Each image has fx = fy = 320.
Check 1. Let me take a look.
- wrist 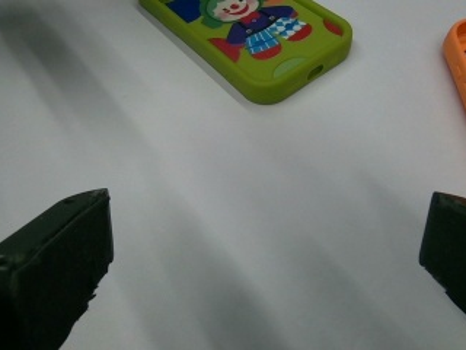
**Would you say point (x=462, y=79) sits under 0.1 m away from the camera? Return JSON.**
{"value": false}

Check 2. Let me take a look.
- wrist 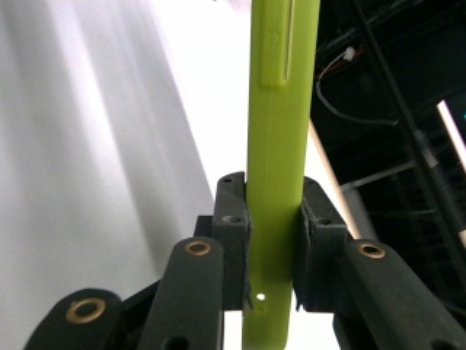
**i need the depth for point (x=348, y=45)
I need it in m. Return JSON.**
{"value_m": 1.37}

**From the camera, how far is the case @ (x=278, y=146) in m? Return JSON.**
{"value_m": 0.08}

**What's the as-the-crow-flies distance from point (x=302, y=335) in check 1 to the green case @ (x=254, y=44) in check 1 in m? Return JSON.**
{"value_m": 0.15}

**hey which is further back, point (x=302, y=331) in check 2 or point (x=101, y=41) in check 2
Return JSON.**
{"value": "point (x=302, y=331) in check 2"}

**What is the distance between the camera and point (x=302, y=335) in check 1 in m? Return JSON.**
{"value_m": 0.12}

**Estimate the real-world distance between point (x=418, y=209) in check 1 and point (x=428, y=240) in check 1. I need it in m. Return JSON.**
{"value_m": 0.06}

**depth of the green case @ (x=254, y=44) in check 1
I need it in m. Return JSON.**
{"value_m": 0.18}

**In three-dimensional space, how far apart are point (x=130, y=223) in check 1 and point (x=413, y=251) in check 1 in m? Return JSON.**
{"value_m": 0.12}

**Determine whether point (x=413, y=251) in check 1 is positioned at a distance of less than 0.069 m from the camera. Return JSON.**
{"value": false}

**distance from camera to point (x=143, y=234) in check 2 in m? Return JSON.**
{"value_m": 0.16}

